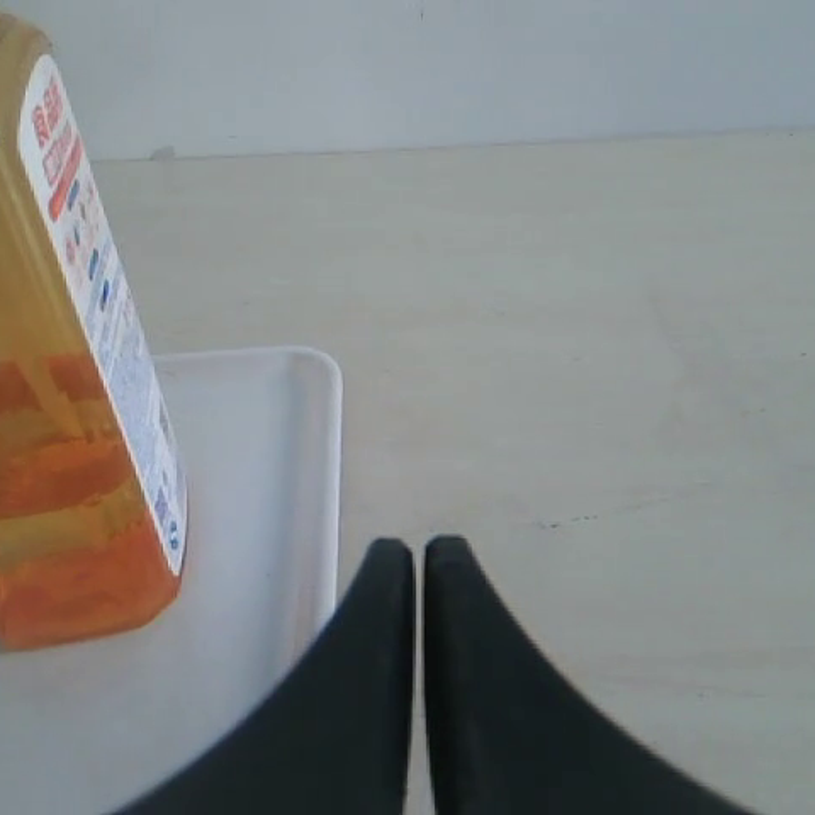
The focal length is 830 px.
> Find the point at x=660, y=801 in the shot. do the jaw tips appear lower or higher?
higher
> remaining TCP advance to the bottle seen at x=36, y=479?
13.3 centimetres
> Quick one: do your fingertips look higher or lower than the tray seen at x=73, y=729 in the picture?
higher
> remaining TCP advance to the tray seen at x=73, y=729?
12.5 centimetres
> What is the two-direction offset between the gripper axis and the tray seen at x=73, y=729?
left by 11.6 centimetres, down by 13.9 centimetres
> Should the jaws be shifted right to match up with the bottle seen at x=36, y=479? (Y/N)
N
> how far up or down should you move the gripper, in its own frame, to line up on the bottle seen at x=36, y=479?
down by 4.9 centimetres
